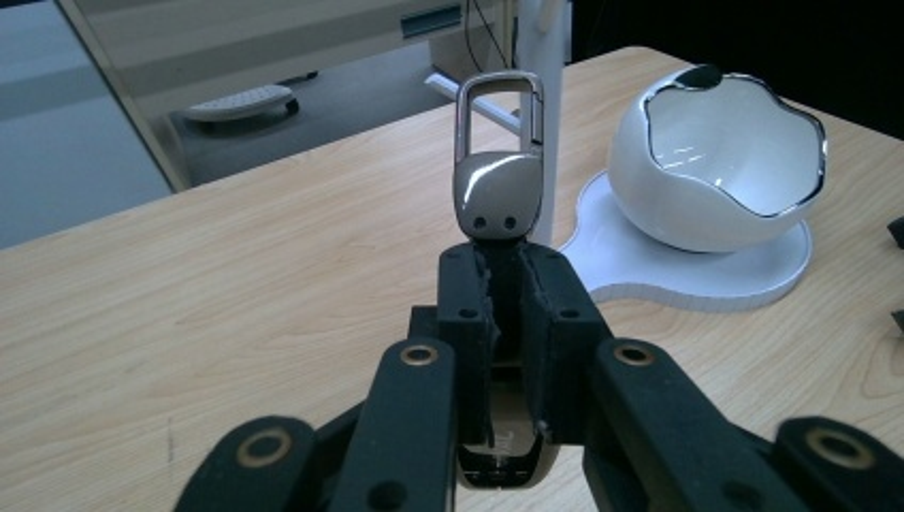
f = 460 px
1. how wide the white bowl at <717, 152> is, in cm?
12.5
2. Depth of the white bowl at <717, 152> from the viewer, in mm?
354
